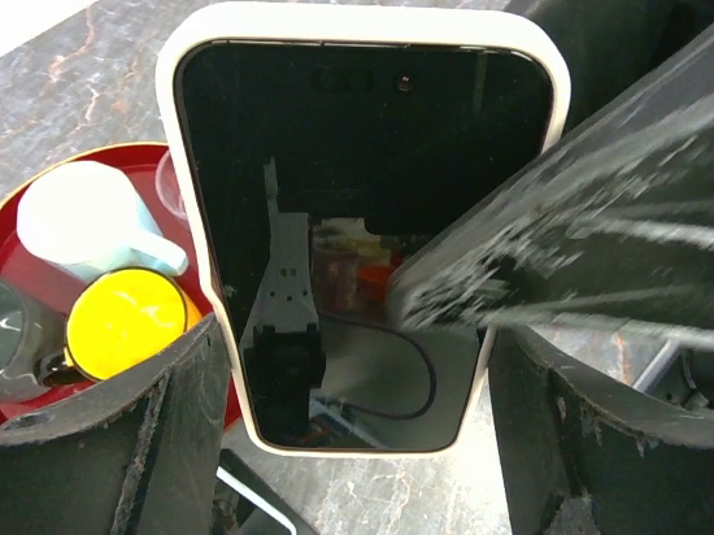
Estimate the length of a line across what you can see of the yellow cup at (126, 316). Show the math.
True size ≈ 9.1 cm
Edges: (67, 361), (173, 281)
Size in the image = √((173 - 67)² + (361 - 281)²) = 133 px
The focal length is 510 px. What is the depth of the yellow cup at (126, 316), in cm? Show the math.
Depth = focal length × true size / size in the image = 510 × 9.1 / 133 = 34.9 cm
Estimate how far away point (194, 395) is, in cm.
10.7
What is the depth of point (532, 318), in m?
0.10
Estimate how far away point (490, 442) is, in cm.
44.4
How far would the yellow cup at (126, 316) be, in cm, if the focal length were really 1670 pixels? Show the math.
Depth = focal length × true size / size in the image = 1670 × 9.1 / 133 = 114.3 cm
